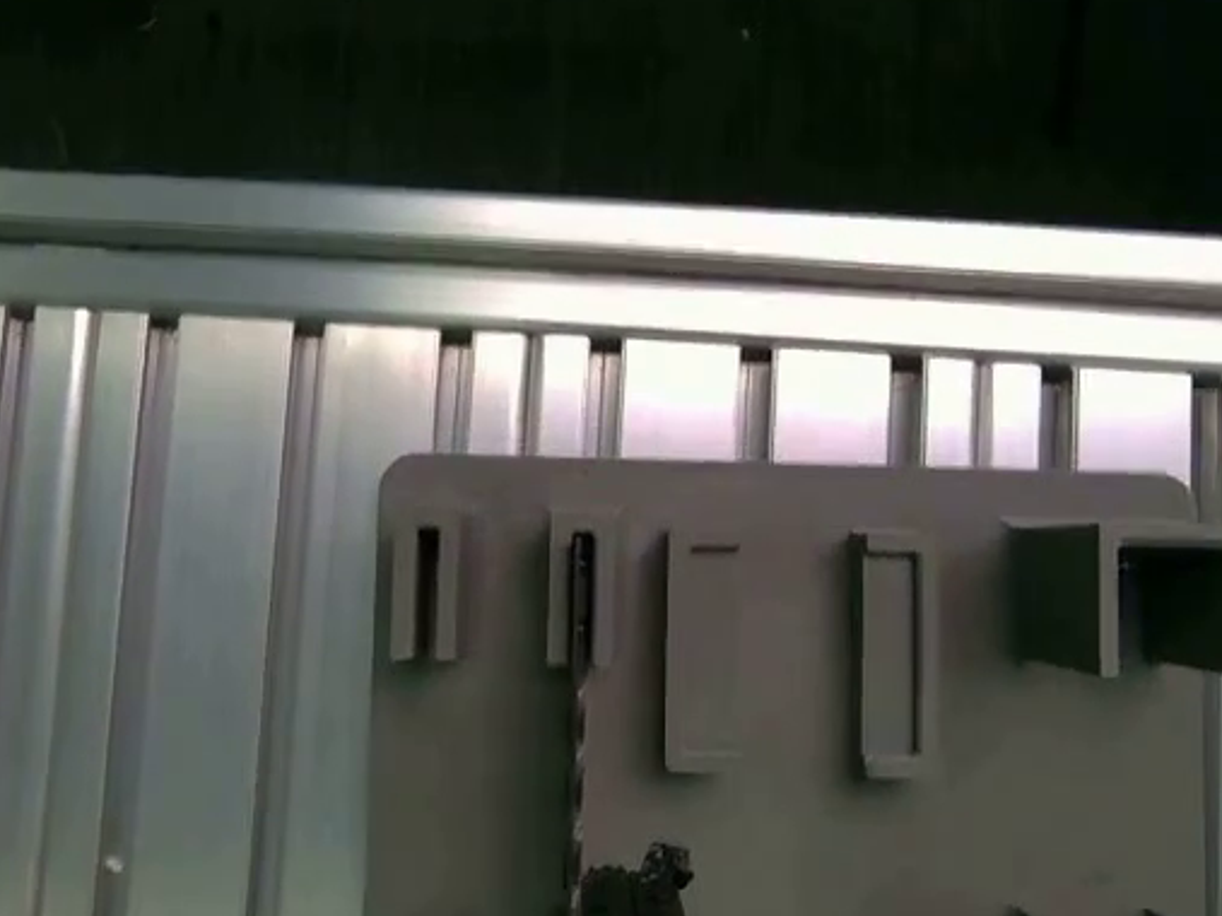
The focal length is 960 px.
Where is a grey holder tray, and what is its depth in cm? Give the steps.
Pixel: (905, 700)
Endpoints: (372, 738), (1212, 762)
Apparent size = √((1212 - 372)² + (762 - 738)²) = 840 px
Actual size ≈ 21.4 cm
Distance = focal length · actual size / apparent size = 960 · 21.4 / 840 = 24.5 cm
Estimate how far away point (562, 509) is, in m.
0.227
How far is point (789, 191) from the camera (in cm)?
105.9
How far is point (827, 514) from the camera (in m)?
0.241
